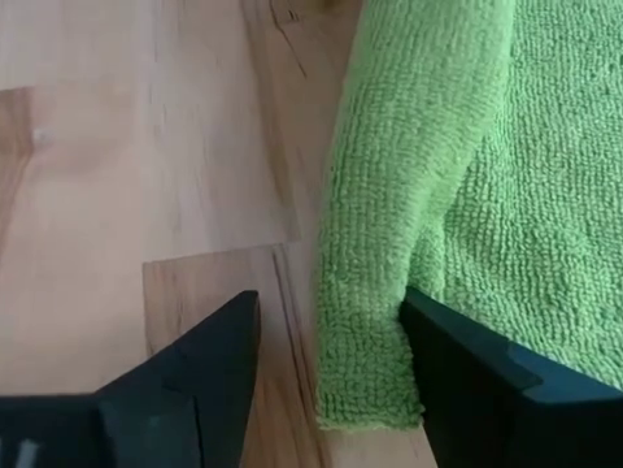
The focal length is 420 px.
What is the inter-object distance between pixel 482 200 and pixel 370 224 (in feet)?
0.12

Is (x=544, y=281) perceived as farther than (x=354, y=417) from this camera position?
Yes

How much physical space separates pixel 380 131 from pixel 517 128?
0.172 feet

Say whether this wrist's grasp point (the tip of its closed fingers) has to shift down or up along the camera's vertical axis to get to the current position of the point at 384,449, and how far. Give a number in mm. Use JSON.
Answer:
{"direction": "down", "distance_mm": 31}

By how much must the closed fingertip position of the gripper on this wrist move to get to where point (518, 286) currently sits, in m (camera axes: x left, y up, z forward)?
(-0.048, 0.006, 0.000)

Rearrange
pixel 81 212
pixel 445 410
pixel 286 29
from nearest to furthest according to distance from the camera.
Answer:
pixel 445 410
pixel 81 212
pixel 286 29

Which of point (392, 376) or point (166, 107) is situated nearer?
point (392, 376)

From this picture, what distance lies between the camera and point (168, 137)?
0.11 metres

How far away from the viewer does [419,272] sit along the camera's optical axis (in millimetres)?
106

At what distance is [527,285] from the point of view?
0.361 ft

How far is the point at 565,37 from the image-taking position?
0.449ft

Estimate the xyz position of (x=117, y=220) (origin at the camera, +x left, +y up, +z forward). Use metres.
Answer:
(0.049, 0.003, 0.104)

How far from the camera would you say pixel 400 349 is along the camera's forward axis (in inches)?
3.64

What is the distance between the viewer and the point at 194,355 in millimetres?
69

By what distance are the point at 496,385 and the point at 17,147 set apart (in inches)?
4.79

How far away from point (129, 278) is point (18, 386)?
34 millimetres

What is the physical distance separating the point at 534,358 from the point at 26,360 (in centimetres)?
10.5

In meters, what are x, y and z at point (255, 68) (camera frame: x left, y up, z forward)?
(0.016, 0.047, 0.120)

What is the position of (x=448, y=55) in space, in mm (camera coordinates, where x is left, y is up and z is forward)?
(-32, 42, 102)

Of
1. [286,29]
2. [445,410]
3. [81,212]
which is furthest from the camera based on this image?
[286,29]

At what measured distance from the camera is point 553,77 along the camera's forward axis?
13.3 cm

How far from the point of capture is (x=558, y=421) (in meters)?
0.05

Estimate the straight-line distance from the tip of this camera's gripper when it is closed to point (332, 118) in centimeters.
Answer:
5.2

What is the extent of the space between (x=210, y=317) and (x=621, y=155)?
12.4cm

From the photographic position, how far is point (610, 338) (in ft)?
0.36

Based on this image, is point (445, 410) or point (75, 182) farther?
point (75, 182)

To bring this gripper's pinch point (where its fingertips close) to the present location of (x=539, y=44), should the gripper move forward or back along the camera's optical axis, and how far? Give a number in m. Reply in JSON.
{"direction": "forward", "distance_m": 0.026}
